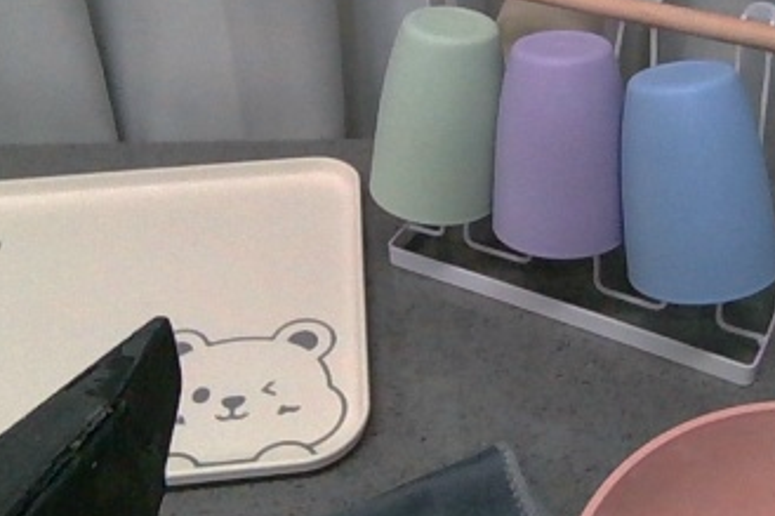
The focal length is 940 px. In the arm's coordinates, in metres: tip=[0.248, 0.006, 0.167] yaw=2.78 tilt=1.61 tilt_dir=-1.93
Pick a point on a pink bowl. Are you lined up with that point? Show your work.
Pink bowl: at (754, 495)
Where the gripper would land if it went straight down: below the picture
Gap right in the picture ≈ 0.092 m
Gap up in the picture ≈ 0.172 m
Picture right, in the arm's axes = (cos(yaw), sin(yaw)) = (cos(2.78), sin(2.78)) = (-0.935, 0.354)
Picture up, in the arm's axes = (-sin(yaw), cos(yaw)) = (-0.354, -0.935)
Move = gap right · picture right + gap up · picture up = 0.092 · (-0.935, 0.354) + 0.172 · (-0.354, -0.935) = (-0.147, -0.128) m
Goal = tip + move = (0.248, 0.006) + (-0.147, -0.128) = (0.101, -0.122) m
Distance to move = √((-0.147)² + (-0.128)²) = 0.195 m
Lined up (within 0.02 m)? 0.195 ≥ 0.02, so no
